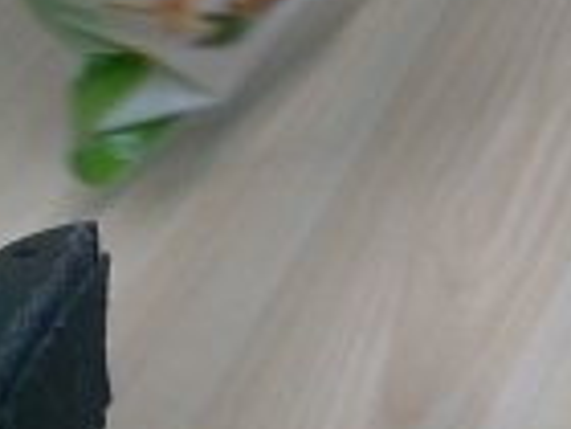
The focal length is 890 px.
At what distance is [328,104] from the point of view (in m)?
0.238

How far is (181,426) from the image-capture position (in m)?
0.176

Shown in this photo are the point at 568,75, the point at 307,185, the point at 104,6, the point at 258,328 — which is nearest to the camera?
the point at 104,6

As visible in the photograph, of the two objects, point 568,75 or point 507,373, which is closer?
point 507,373

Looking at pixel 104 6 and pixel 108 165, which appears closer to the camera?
pixel 104 6

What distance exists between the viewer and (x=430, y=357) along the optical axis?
18.8cm

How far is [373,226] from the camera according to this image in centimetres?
21.1

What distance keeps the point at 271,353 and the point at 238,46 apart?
0.064m

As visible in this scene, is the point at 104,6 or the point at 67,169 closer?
the point at 104,6

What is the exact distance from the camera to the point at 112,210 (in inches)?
8.33

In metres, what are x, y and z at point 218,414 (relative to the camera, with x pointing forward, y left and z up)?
(0.178, 0.014, -0.040)

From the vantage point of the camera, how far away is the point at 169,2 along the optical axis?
0.162m

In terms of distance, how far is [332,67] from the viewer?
247 millimetres

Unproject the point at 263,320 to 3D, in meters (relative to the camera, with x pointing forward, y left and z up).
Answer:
(0.193, 0.005, -0.023)

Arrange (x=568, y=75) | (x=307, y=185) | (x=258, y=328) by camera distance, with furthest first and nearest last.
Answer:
(x=568, y=75) → (x=307, y=185) → (x=258, y=328)

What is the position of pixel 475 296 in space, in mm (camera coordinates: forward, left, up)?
(198, -43, -18)

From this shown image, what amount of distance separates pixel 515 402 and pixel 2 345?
132 millimetres

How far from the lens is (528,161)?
22.7cm

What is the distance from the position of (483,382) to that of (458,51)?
0.107m

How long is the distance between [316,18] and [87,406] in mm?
186

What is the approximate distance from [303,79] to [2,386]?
0.600ft

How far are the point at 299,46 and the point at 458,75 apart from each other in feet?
0.149

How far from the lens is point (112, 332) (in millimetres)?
190
